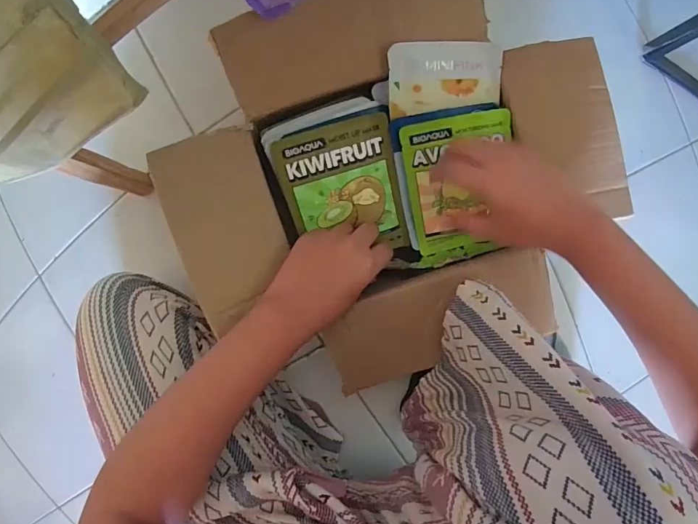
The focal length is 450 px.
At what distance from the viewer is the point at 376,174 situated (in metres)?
0.439

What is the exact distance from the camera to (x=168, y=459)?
0.277 metres

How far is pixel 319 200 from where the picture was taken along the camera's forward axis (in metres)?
0.435

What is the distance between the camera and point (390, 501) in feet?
1.092

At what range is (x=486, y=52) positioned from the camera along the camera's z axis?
1.296 feet

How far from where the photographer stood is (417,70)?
0.398 metres

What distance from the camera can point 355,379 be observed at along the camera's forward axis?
465mm

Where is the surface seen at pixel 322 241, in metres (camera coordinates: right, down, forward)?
(-0.024, -0.018, 0.401)

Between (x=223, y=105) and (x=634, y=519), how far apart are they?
0.533 metres

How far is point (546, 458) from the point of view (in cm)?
20.3

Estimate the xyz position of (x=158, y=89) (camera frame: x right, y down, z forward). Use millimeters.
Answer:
(-241, -224, 500)

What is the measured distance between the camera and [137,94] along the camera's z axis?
0.327 metres

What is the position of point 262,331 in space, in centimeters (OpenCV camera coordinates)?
(-6.9, 5.4, 34.9)
